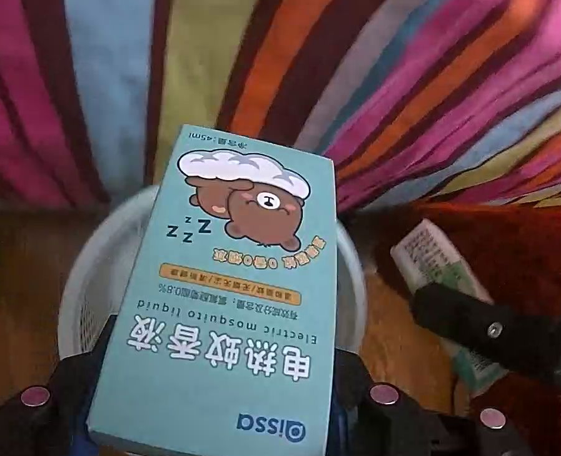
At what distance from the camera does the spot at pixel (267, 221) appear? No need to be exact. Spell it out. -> nine centimetres
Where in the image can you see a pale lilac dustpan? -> can't see any pale lilac dustpan
